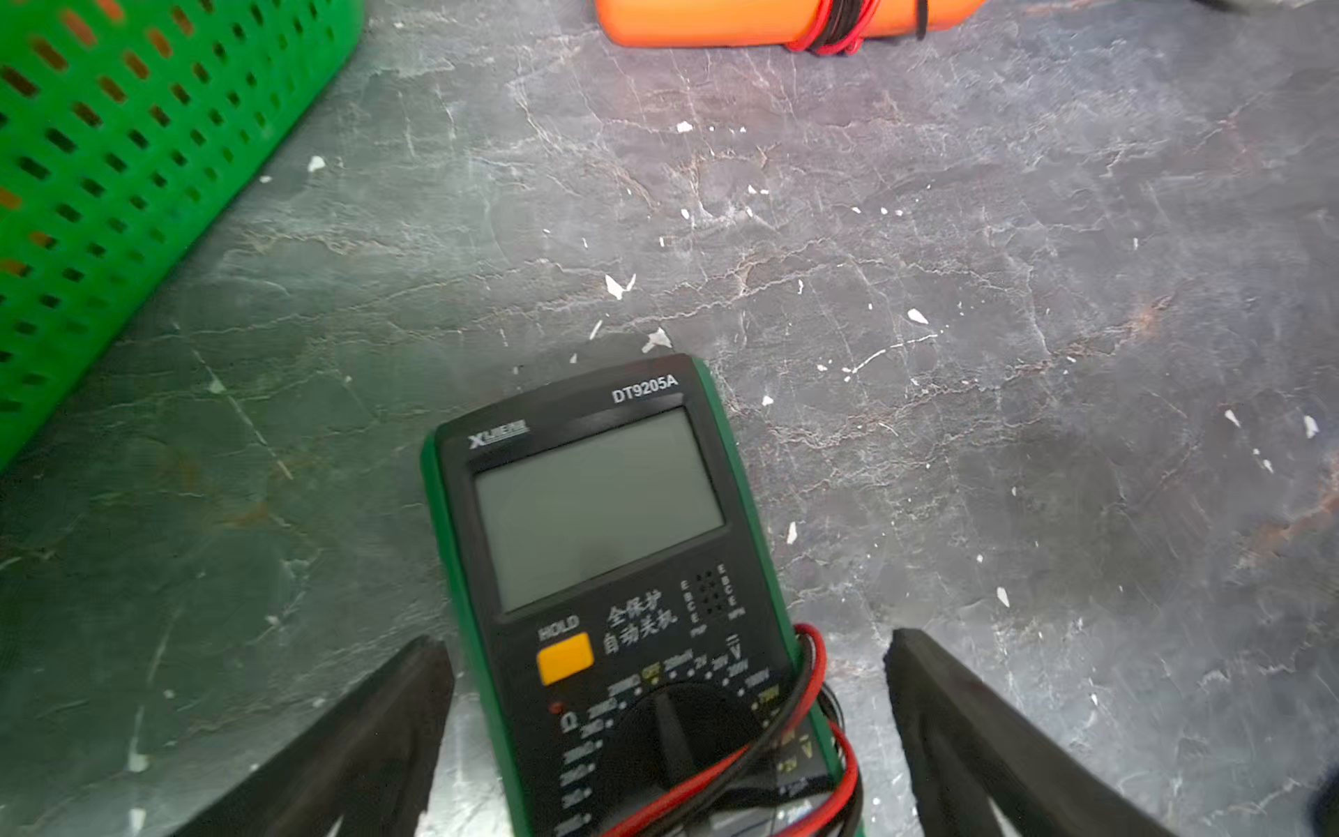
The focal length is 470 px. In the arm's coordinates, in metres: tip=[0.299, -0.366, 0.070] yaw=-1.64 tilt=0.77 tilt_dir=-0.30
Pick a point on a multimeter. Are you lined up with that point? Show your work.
Multimeter: pixel (630, 635)
Going straight down, the gripper lands at: (653, 645)
Error right in the picture ≈ -0.005 m
Error up in the picture ≈ 0.003 m
Picture right, in the arm's axes = (cos(yaw), sin(yaw)) = (cos(-1.64), sin(-1.64)) = (-0.069, -0.998)
Picture up, in the arm's axes = (-sin(yaw), cos(yaw)) = (0.998, -0.069)
Move = error right · picture right + error up · picture up = -0.005 · (-0.069, -0.998) + 0.003 · (0.998, -0.069) = (0.003, 0.005) m
Target = tip + move = (0.299, -0.366) + (0.003, 0.005) = (0.302, -0.361) m
Distance to move = √(0.003² + 0.005²) = 0.006 m
Lined up (within 0.02 m)? 0.006 < 0.02, so yes
